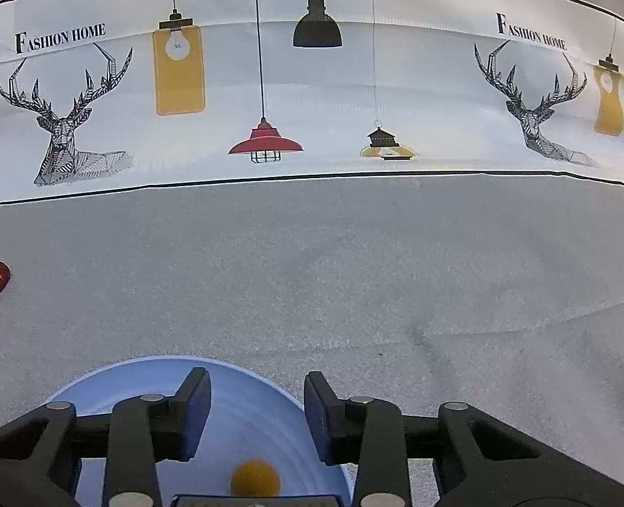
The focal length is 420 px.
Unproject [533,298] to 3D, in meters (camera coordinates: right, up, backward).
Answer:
(0.182, -0.033, -0.314)

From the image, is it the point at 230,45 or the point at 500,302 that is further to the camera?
the point at 230,45

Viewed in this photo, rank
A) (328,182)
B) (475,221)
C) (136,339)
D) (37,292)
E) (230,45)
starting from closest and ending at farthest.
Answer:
(136,339) < (37,292) < (475,221) < (328,182) < (230,45)

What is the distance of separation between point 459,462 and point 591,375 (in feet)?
0.87

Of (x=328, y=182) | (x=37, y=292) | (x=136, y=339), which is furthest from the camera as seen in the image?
(x=328, y=182)

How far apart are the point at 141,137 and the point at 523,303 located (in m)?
0.44

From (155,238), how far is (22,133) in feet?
0.96

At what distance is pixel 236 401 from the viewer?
230 millimetres

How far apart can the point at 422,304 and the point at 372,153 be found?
0.702 feet

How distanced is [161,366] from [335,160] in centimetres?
29.7

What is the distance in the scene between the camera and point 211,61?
46.1 cm

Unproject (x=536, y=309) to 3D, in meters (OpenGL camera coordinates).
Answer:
(0.181, -0.041, -0.306)

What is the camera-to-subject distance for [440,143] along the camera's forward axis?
48.5 centimetres

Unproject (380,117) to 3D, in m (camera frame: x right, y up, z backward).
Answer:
(0.086, 0.165, -0.496)

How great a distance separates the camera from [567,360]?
0.27 m

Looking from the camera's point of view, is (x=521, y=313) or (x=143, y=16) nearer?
(x=521, y=313)

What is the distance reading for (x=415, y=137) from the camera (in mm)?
489

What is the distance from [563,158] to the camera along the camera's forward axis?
49.2 centimetres

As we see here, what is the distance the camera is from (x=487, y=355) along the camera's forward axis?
0.27 metres

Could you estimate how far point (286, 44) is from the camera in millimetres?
460

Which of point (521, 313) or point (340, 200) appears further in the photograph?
point (340, 200)

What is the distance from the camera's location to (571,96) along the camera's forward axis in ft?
1.63

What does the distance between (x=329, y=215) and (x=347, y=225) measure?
20 mm
